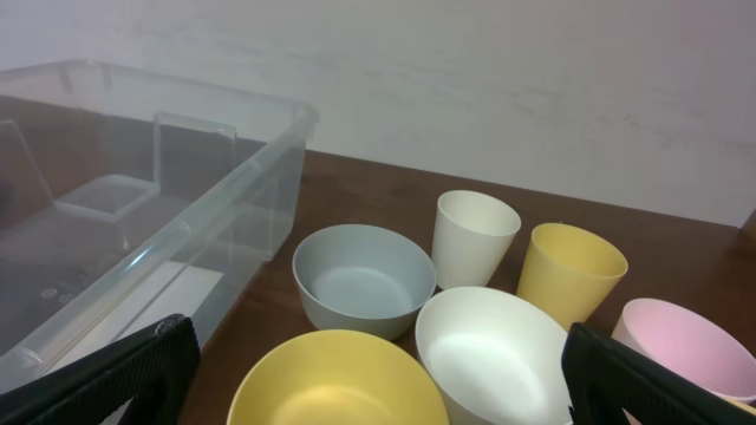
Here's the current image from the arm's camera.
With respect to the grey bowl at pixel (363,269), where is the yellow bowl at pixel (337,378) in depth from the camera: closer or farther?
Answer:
Closer.
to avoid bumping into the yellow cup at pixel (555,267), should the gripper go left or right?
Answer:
Left.
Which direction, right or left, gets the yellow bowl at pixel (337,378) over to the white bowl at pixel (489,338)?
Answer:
Right.
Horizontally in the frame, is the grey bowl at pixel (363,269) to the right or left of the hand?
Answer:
Left.
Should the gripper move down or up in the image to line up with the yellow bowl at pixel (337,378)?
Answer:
Down.
